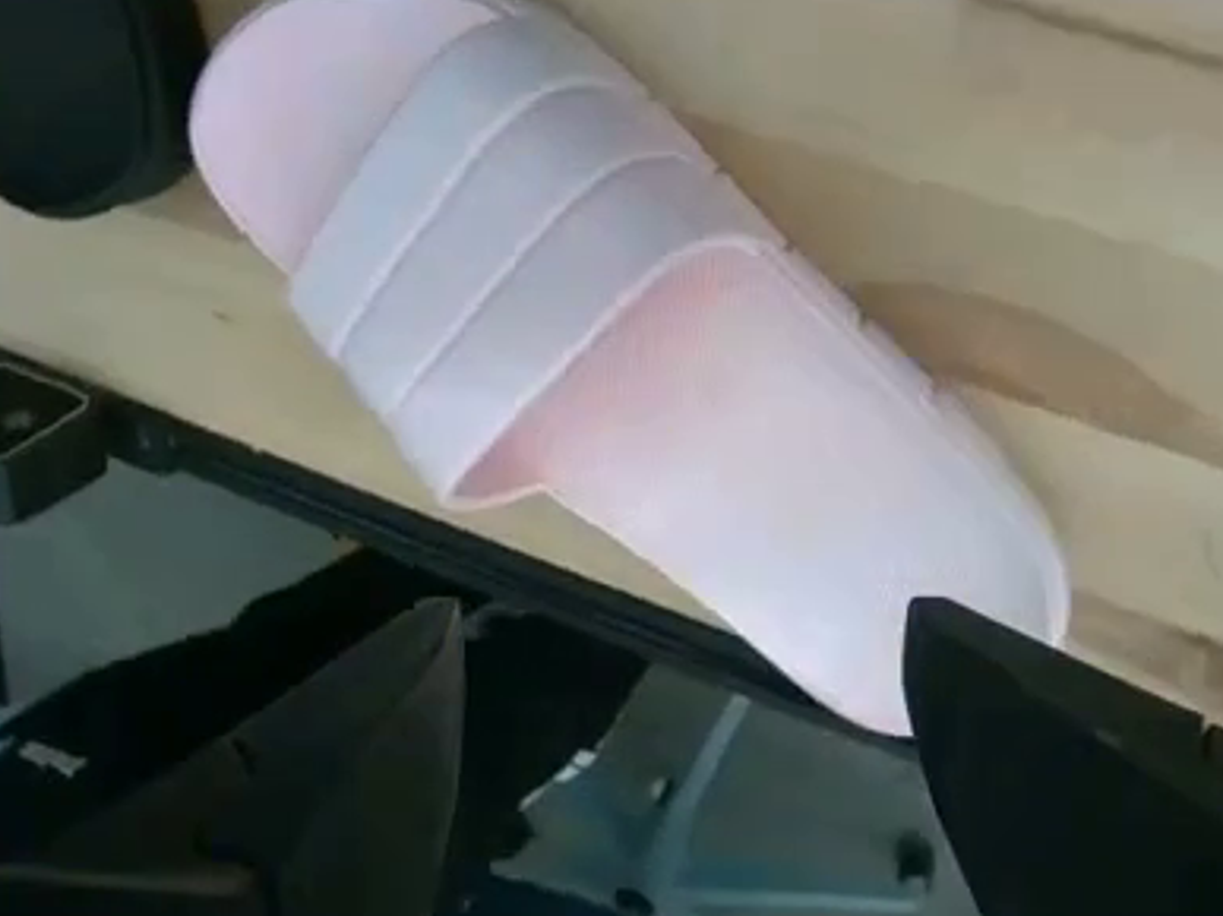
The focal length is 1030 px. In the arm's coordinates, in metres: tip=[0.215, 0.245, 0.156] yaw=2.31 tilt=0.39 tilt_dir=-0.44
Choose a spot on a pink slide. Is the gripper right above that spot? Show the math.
Pink slide: at (523, 301)
Spot straight below the gripper: (902, 233)
Offset right in the picture ≈ -0.071 m
Offset up in the picture ≈ -0.006 m
Picture right, in the arm's axes = (cos(yaw), sin(yaw)) = (cos(2.31), sin(2.31)) = (-0.674, 0.739)
Picture up, in the arm's axes = (-sin(yaw), cos(yaw)) = (-0.739, -0.674)
Move = offset right · picture right + offset up · picture up = -0.071 · (-0.674, 0.739) + (-0.006) · (-0.739, -0.674) = (0.052, -0.048) m
Goal = tip + move = (0.215, 0.245) + (0.052, -0.048) = (0.267, 0.197) m
Length of the move = √(0.052² + (-0.048)²) = 0.071 m
Lined up (within 0.02 m)? 0.071 ≥ 0.02, so no
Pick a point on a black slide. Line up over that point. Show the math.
Black slide: at (36, 1)
Spot straight below the gripper: (902, 233)
Offset right in the picture ≈ -0.219 m
Offset up in the picture ≈ 0.047 m
Picture right, in the arm's axes = (cos(yaw), sin(yaw)) = (cos(2.31), sin(2.31)) = (-0.674, 0.739)
Picture up, in the arm's axes = (-sin(yaw), cos(yaw)) = (-0.739, -0.674)
Move = offset right · picture right + offset up · picture up = -0.219 · (-0.674, 0.739) + 0.047 · (-0.739, -0.674) = (0.113, -0.194) m
Goal = tip + move = (0.215, 0.245) + (0.113, -0.194) = (0.328, 0.051) m
Length of the move = √(0.113² + (-0.194)²) = 0.225 m
Lined up to begin with (within 0.02 m)? 0.225 ≥ 0.02, so no
